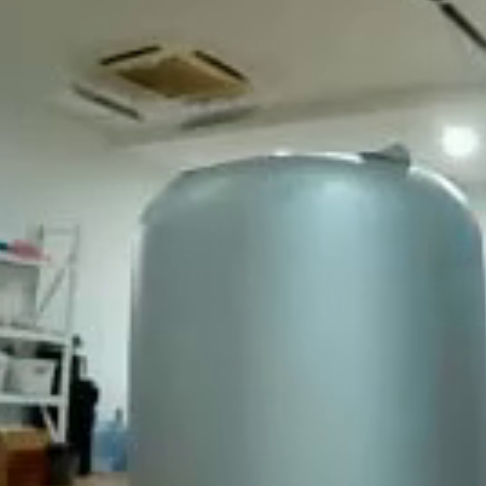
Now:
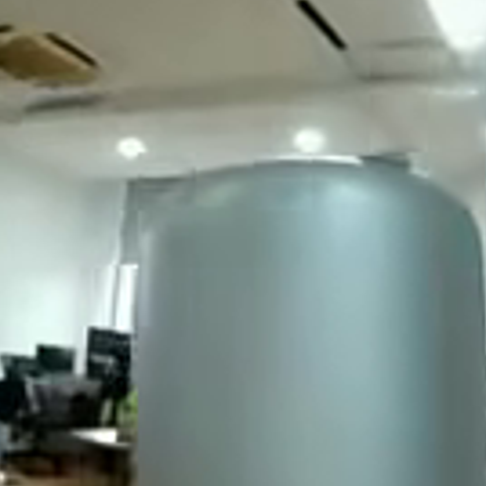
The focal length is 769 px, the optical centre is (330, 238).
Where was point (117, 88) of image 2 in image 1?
[267, 101]
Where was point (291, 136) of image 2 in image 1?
[439, 136]
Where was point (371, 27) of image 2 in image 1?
out of view
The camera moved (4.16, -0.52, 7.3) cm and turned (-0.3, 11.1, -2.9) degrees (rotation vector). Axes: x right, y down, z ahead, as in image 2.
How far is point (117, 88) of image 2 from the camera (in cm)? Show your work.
Same point in image 1: (267, 101)
Lens distortion: too large to triangulate
Depth by eye: about 456.6 cm
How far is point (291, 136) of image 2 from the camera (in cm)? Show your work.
Same point in image 1: (439, 136)
Lens distortion: small
Without the rotation = (439, 136) rotated by (0.3, -11.1, 2.9) degrees = (294, 135)
Shift in x = 294 - 291 = 3 px, too small to triangulate
Depth by eye: about 488.9 cm
